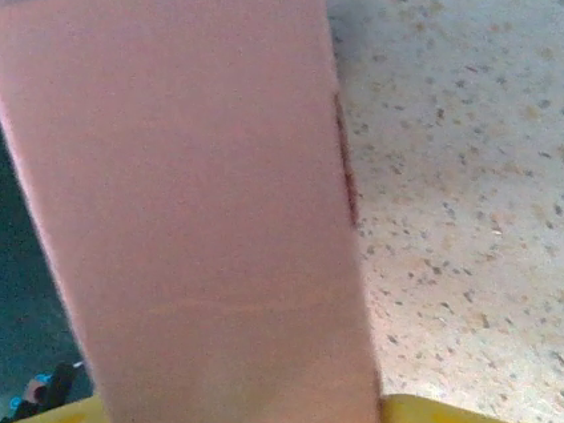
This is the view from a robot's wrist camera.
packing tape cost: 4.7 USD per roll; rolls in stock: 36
Input: How far does the spot at pixel column 295, row 43 lie from the point of view of this shot? I need it in m. A rough figure will do.
Output: 0.06m.
Input: Tell me the distance from the viewpoint to the spot at pixel column 198, row 266. I need it in m. A rough figure will do.
Output: 0.07m.
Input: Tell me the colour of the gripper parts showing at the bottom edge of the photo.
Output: The parts at the bottom edge are yellow.
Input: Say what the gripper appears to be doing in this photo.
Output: It seems to be holding or picking up a box-like object over a speckled surface.
Input: How far into the scene is the spot at pixel column 103, row 104, counting from the camera? I need it in m. A rough figure will do.
Output: 0.06m.
Input: Estimate depth: the paper box at column 202, row 249. I need it in m. A rough figure will do.
Output: 0.07m.
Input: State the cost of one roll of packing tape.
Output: One roll of packing tape costs 4.7 USD.
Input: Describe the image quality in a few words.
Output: Grainy and slightly blurry.
